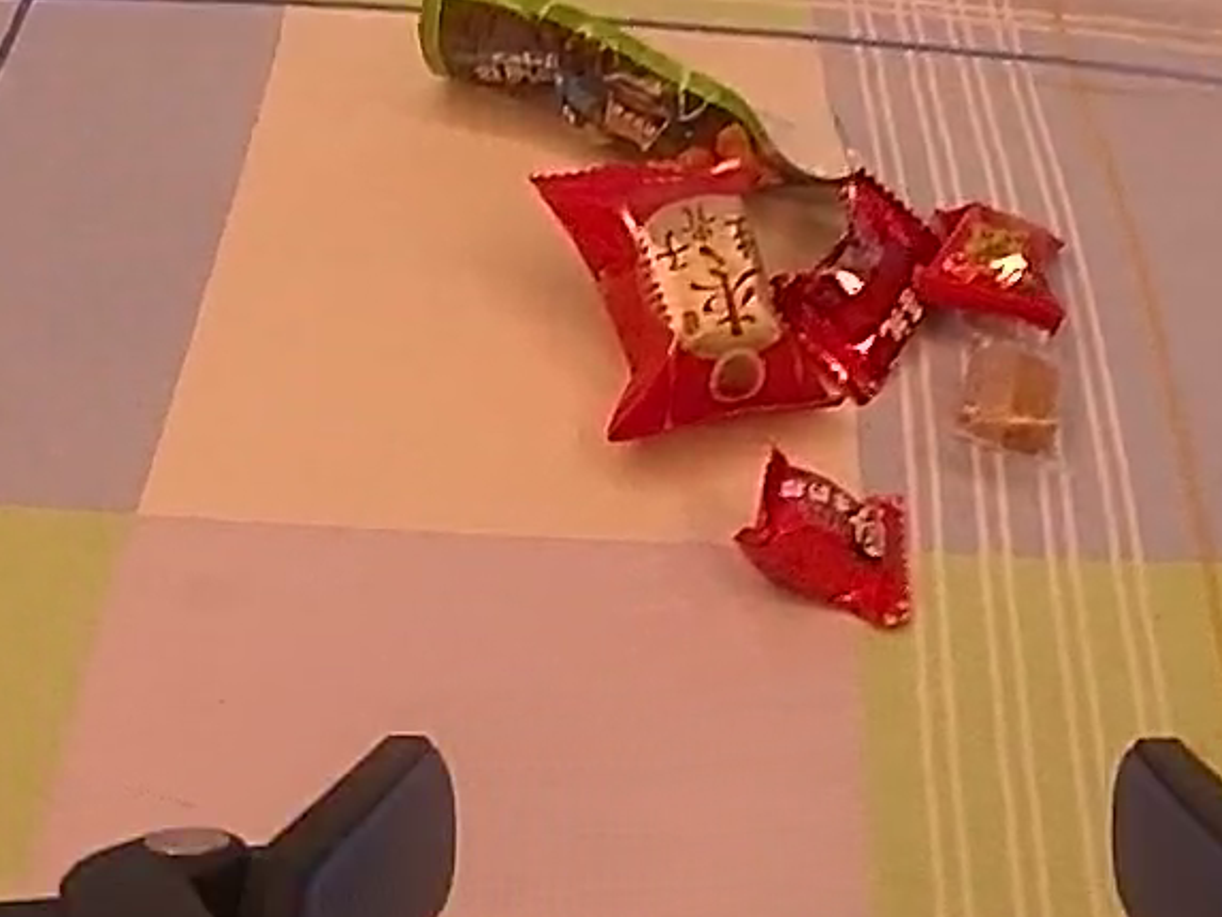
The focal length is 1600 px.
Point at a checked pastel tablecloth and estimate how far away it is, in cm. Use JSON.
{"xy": [22, 653], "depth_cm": 27.7}
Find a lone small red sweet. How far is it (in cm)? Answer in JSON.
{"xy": [826, 538], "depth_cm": 30.6}
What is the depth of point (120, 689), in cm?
27.6
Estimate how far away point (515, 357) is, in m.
0.347
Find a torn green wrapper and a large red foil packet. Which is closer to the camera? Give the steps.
Torn green wrapper: pixel (576, 71), depth ≈ 38.0 cm
Large red foil packet: pixel (694, 308), depth ≈ 32.6 cm
Depths: 32.6 < 38.0
Closer: large red foil packet
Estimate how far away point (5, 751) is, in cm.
26.2
